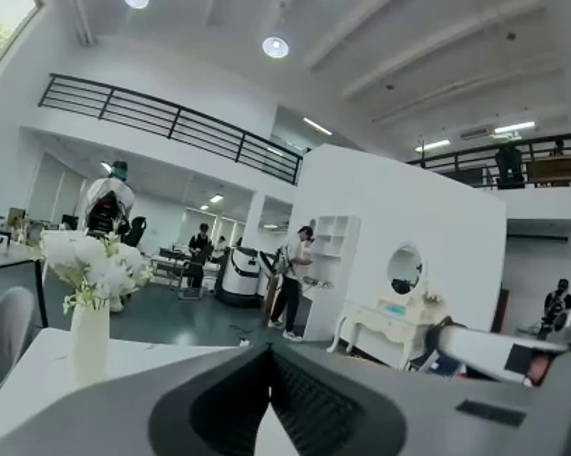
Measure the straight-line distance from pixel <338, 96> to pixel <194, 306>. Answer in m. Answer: That's roughly 4.925 m.
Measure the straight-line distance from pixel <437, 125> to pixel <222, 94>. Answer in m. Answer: That's roughly 4.706 m.
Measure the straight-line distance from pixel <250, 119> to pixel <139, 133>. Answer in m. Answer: That's roughly 1.835 m.
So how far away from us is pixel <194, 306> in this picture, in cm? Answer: Its depth is about 225.8 cm.
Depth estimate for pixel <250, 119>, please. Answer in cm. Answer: Somewhere near 347.3 cm.
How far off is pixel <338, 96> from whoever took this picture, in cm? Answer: Pixel <338, 96> sits about 430.3 cm away.
